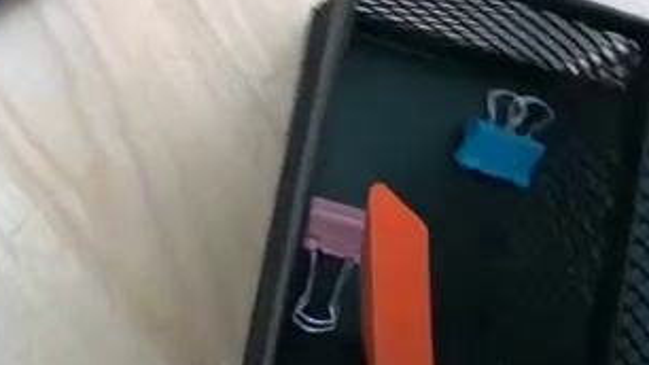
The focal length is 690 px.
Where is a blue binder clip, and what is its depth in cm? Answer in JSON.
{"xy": [499, 141], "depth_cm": 13.9}
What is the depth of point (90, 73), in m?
0.128
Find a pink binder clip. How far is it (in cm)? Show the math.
Location: (327, 236)
Opposite edges: (318, 331), (339, 204)
Size in pixels = sqrt((339 - 318)^2 + (331 - 204)^2) = 129 px
Physical size: about 2.5 cm
Depth = focal length * physical size / size in pixels = 690 * 2.5 / 129 = 13.4 cm
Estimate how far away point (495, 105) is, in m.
0.141
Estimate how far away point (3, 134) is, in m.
0.125
